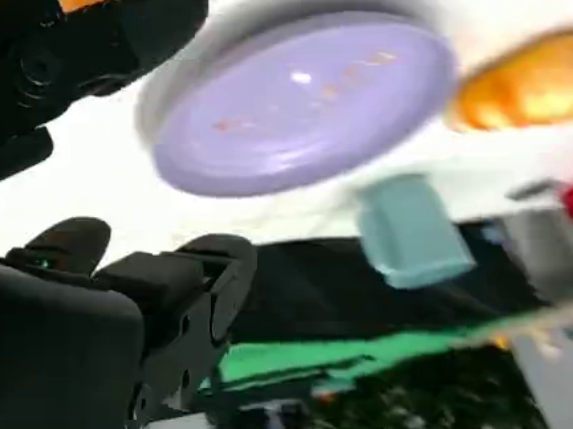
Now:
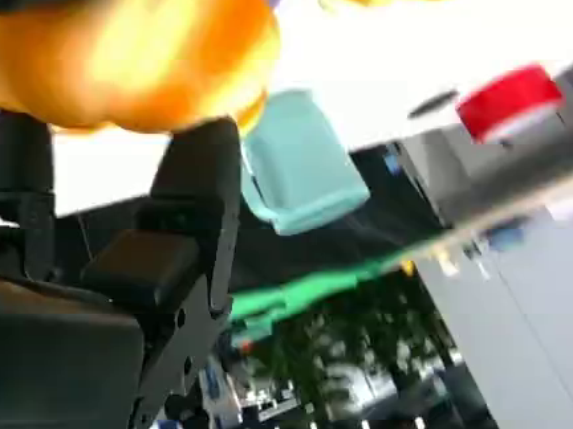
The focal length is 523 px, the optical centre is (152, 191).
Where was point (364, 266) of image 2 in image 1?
[456, 332]
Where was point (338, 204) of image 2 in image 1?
[446, 269]
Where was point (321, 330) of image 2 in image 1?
[399, 399]
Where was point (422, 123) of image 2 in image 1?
[521, 204]
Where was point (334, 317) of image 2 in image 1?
[414, 387]
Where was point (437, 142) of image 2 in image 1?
[539, 223]
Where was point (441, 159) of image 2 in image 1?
[542, 239]
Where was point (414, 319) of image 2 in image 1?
[504, 403]
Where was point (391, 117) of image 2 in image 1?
[494, 198]
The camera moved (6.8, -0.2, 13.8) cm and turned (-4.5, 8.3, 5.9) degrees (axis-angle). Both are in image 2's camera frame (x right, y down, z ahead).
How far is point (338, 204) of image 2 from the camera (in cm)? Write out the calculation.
Same point in image 1: (446, 269)
Lens distortion: small
Without the rotation = (446, 269) rotated by (4.5, -8.3, -5.9) degrees = (356, 199)
Shift in x = 356 - 338 = 18 px
Pixels from centre = 356 - 152 = 204 px
Depth = (focal length * move right - pixels from centre * move ahead) / shift = (523 * 6.8 - 204 * 13.8) / 18 = (3556.4 - 2815.2) / 18 = 741.2 / 18 = 41.2 cm
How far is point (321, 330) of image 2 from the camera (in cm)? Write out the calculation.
Same point in image 1: (399, 399)
Lens distortion: small
Without the rotation = (399, 399) rotated by (4.5, -8.3, -5.9) degrees = (323, 322)
Shift in y = 322 - 330 = -8 px, too small to triangulate
Depth ~ 379.5 cm
